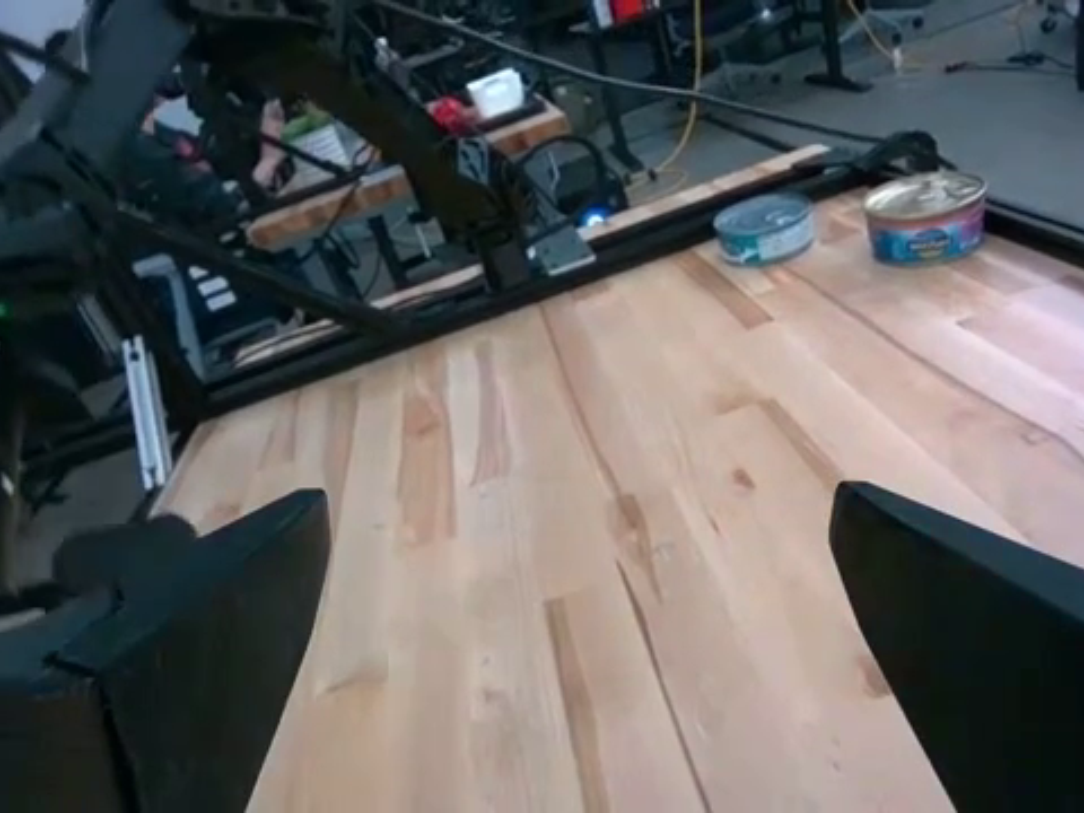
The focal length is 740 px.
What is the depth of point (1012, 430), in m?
0.39
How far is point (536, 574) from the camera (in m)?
0.41
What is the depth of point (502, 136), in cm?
163.8
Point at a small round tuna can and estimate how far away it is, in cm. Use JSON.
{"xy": [766, 224], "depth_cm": 64.8}
